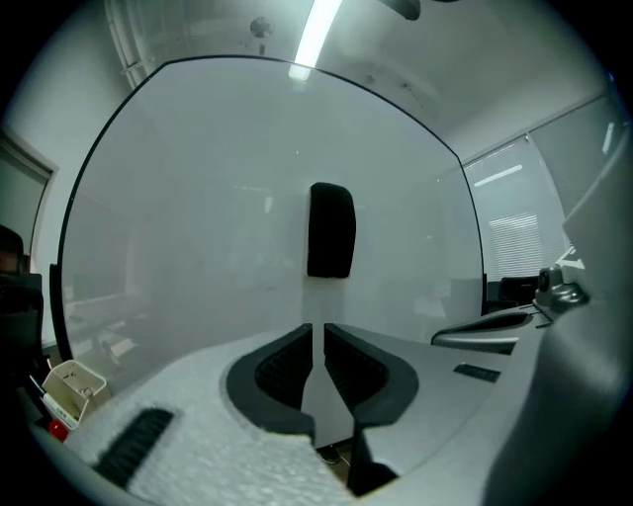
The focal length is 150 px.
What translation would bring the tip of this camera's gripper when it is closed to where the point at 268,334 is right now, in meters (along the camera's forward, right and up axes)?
(0.044, -0.064, -0.041)

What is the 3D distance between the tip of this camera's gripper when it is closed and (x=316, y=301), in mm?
68

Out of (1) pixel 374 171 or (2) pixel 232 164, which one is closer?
(2) pixel 232 164

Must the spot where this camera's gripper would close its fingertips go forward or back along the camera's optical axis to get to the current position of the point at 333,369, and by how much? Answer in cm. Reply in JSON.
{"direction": "back", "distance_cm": 2.2}

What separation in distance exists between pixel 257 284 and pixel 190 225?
102 mm

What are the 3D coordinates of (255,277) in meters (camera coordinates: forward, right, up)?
(0.157, -0.068, -0.028)

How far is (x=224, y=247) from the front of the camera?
0.485ft

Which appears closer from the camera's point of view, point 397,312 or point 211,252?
point 211,252

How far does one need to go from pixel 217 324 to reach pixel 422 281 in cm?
33.3

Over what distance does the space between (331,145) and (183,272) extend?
27.1 centimetres

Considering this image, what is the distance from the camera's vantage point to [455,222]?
33.5 cm

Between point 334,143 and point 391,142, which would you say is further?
point 391,142

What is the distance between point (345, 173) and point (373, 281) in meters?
0.17

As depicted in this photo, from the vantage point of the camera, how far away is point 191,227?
0.14 m

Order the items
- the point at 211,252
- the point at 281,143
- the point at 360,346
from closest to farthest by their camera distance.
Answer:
1. the point at 360,346
2. the point at 211,252
3. the point at 281,143

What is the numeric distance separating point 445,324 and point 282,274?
39.6cm

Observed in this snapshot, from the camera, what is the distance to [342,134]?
22.4 centimetres

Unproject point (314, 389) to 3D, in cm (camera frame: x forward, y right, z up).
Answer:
(16.2, -0.5, -18.9)

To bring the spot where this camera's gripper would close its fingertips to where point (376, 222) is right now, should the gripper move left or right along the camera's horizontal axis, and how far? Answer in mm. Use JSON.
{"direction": "right", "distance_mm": 84}

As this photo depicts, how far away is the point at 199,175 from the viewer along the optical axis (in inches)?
5.62

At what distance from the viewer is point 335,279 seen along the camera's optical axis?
189 millimetres

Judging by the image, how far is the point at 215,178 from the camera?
0.490 feet

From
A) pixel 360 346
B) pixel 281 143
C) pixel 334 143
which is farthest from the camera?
pixel 334 143

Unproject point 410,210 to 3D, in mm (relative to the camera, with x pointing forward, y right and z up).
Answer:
(258, 182, 81)

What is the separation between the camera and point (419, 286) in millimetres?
245

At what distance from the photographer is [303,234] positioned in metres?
0.18

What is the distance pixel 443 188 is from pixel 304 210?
429 millimetres
